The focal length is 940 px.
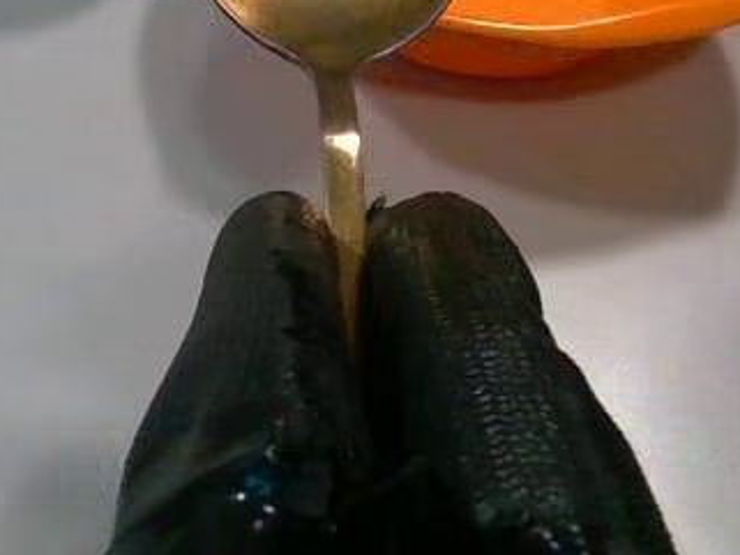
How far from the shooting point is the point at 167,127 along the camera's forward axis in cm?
26.2

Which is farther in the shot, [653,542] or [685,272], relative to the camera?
[685,272]

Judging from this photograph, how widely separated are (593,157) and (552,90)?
0.03m

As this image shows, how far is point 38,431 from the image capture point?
199mm

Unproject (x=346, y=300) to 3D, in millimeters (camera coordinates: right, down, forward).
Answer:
(-2, 2, 94)

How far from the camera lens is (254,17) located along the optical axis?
0.12m

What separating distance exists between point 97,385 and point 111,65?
114 millimetres

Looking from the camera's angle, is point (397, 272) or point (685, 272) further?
point (685, 272)

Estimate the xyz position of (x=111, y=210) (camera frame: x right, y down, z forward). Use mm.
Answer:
(-68, -17, 240)

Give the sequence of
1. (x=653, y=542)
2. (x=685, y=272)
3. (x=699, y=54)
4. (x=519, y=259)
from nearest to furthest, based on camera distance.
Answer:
(x=653, y=542) → (x=519, y=259) → (x=685, y=272) → (x=699, y=54)

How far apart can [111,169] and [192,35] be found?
0.208ft

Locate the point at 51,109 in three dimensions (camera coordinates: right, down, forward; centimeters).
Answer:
(-9.3, -4.9, 26.4)

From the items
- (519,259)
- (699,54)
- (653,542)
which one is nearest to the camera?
(653,542)

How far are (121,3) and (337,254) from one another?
0.23 m

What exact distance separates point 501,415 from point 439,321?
11 millimetres

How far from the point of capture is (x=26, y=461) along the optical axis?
19.5cm

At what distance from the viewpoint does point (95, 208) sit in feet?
0.79

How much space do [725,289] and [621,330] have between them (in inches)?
1.26

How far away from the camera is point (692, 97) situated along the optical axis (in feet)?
0.94

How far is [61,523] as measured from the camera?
0.19 m

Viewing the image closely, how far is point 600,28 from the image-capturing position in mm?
211

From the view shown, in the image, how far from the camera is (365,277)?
0.09m

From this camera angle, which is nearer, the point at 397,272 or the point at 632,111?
the point at 397,272
